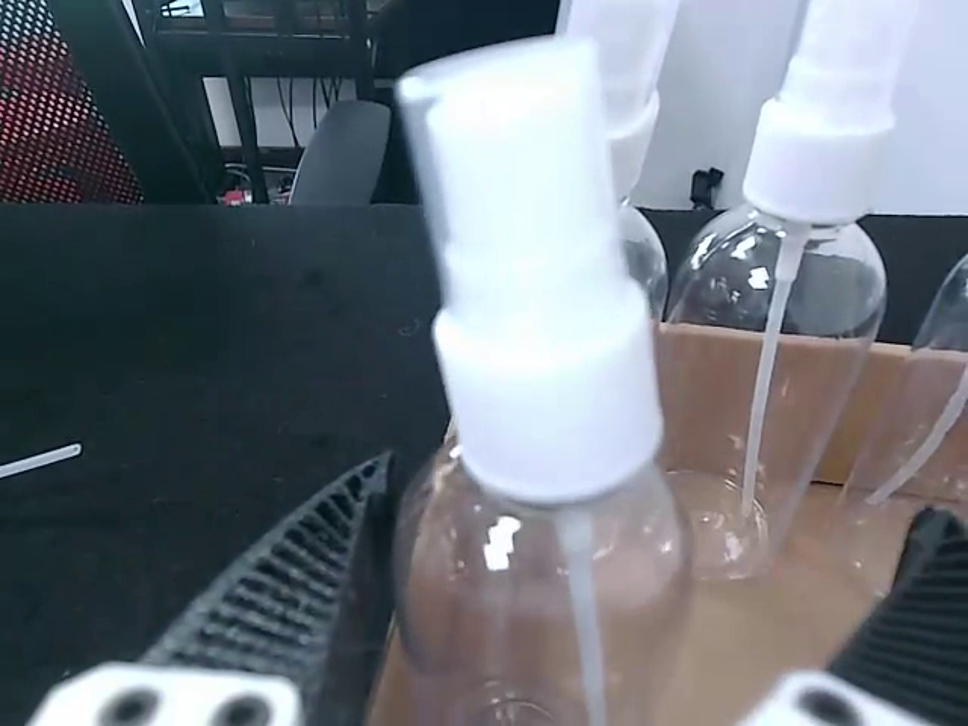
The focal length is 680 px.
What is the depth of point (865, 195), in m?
0.123
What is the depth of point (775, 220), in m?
0.130
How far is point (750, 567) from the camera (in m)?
0.180
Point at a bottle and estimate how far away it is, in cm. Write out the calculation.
Pixel: (778, 295)
Edges: (696, 238), (879, 320)
Size in pixels = √((879 − 696)² + (320 − 238)²) = 201 px
Physical size ≈ 4.0 cm
Distance = focal length × physical size ÷ size in pixels = 680 × 4.0 ÷ 201 = 13.5 cm
